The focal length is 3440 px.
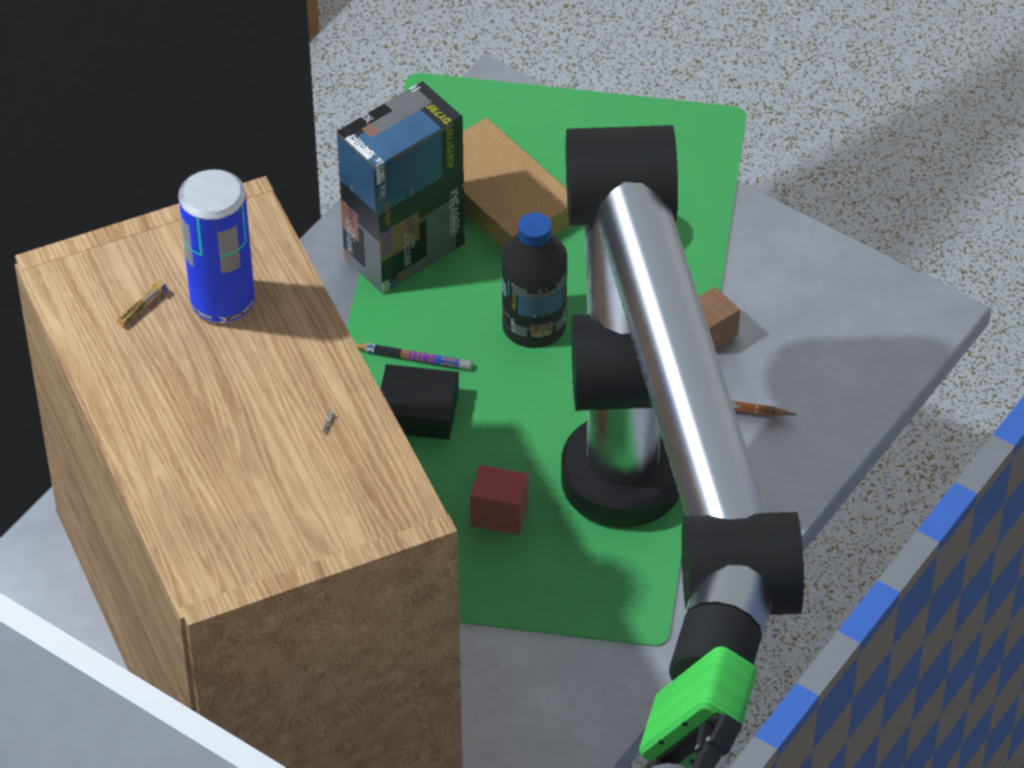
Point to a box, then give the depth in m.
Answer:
(421, 399), 3.151 m

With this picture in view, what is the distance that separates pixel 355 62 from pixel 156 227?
174.4 centimetres

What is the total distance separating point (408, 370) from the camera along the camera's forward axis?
10.411 feet

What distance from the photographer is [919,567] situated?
2628mm

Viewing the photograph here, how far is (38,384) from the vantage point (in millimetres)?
2949

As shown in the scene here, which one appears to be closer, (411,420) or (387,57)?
(411,420)

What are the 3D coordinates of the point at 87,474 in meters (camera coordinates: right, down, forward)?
(-0.351, 0.075, 2.842)

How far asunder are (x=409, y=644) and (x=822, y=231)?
0.770m

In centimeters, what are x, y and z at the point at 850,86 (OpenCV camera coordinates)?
(44.9, -39.4, 456.2)

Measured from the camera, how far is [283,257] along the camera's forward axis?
112.37 inches

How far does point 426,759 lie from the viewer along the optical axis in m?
2.895

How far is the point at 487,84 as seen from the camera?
3.449 metres

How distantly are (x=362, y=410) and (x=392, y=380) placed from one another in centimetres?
41.7

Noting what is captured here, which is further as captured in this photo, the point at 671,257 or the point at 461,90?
the point at 461,90

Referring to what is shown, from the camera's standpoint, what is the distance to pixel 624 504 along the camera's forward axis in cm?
306.7

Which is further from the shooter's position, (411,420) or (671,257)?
(411,420)

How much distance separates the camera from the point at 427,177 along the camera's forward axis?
3.199 m

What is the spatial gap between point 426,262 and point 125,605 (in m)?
0.561

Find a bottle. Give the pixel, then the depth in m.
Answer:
(534, 284), 3.158 m
